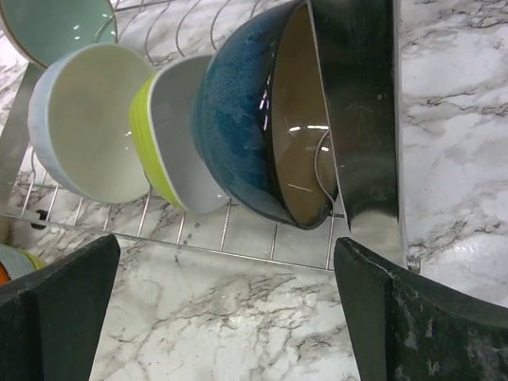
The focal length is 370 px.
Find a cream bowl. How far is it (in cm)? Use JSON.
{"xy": [80, 133], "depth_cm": 26.0}
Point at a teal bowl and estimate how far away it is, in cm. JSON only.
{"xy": [55, 9], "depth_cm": 35.9}
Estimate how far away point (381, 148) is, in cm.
10.8
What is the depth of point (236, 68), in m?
0.168
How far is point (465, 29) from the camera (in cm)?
28.4
